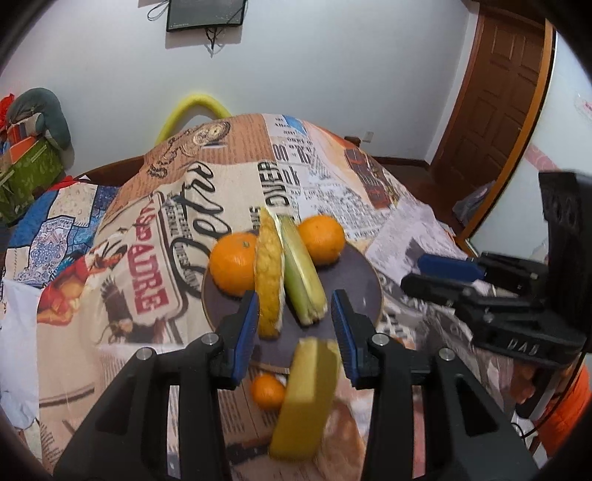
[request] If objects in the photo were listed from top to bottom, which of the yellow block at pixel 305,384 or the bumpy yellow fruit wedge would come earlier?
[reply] the bumpy yellow fruit wedge
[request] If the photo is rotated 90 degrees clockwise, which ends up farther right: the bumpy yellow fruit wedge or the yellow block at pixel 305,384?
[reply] the bumpy yellow fruit wedge
